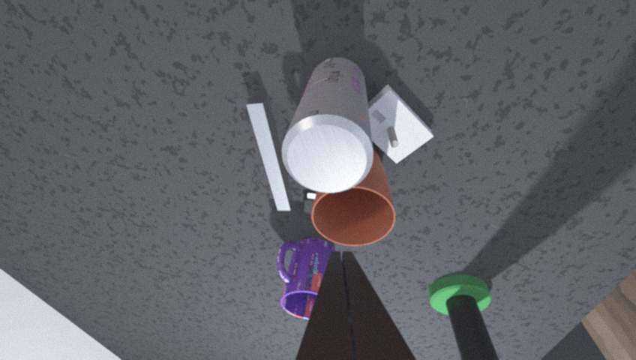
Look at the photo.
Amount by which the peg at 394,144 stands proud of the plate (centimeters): 2.9 cm
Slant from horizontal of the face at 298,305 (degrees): 89 degrees
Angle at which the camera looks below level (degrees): 52 degrees
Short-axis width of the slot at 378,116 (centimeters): 0.8 cm
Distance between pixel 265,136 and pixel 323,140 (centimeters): 14.6 cm
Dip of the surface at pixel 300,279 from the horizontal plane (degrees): 89 degrees
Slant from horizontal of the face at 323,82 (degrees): 90 degrees
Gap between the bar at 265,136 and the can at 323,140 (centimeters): 4.4 cm
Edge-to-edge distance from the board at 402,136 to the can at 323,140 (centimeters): 0.7 cm
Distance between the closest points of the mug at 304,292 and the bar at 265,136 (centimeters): 5.3 cm
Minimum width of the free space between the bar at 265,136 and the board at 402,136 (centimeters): 8.4 cm
